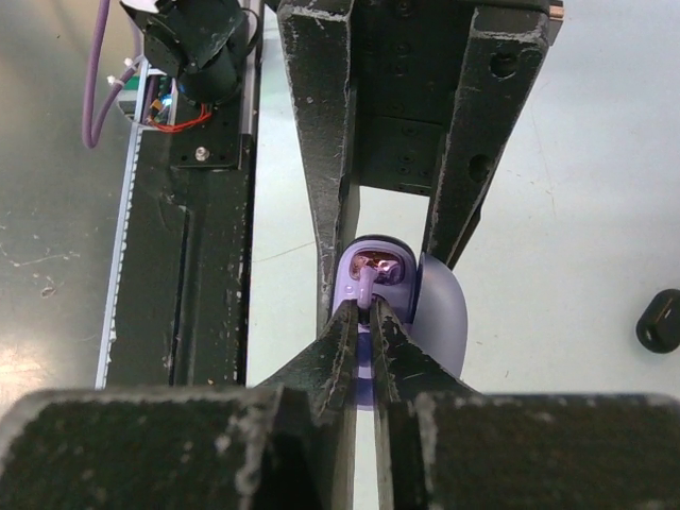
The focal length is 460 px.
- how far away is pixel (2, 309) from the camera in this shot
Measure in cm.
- 45.2 centimetres
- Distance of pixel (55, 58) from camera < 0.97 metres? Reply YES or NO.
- YES
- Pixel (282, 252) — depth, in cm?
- 46.0 centimetres
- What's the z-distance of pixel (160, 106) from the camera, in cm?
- 50.9 centimetres
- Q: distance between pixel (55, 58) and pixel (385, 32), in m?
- 0.544 metres
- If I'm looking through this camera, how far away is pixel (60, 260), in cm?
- 46.4 centimetres
